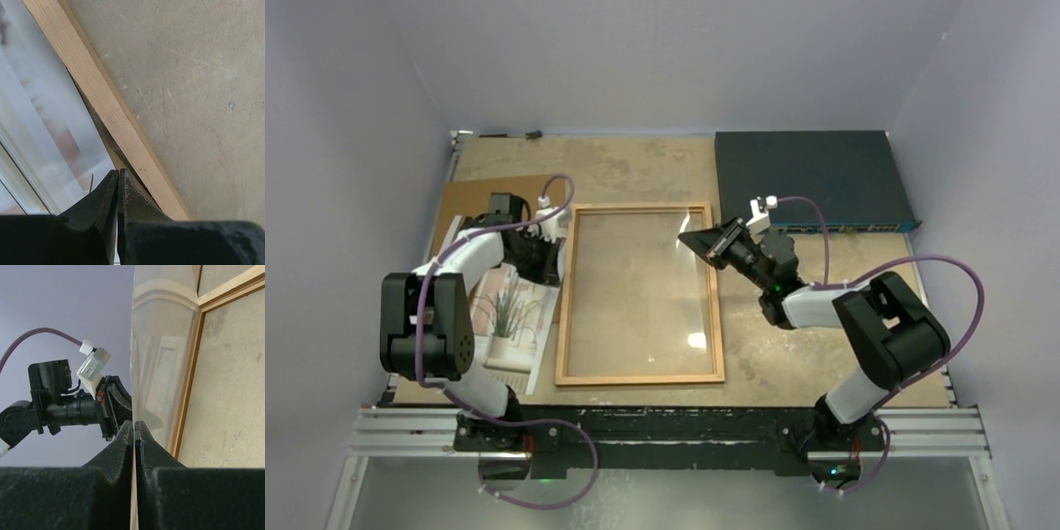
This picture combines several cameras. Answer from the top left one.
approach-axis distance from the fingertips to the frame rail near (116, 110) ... 19 mm
